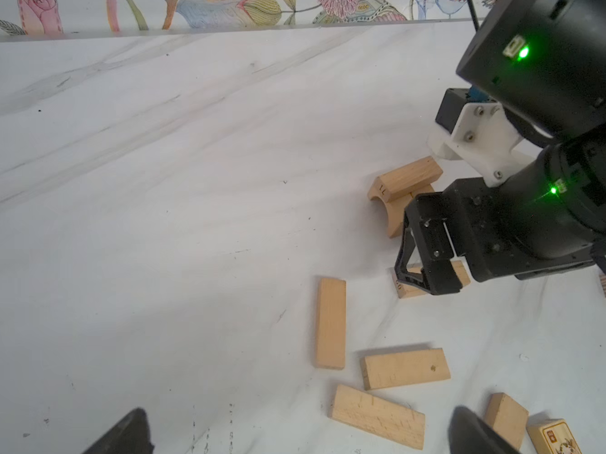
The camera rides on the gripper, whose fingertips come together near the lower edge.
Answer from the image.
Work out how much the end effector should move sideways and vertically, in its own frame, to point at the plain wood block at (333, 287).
Right 0.034 m, then down 0.070 m
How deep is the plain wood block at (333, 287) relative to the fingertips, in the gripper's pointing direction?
0.183 m
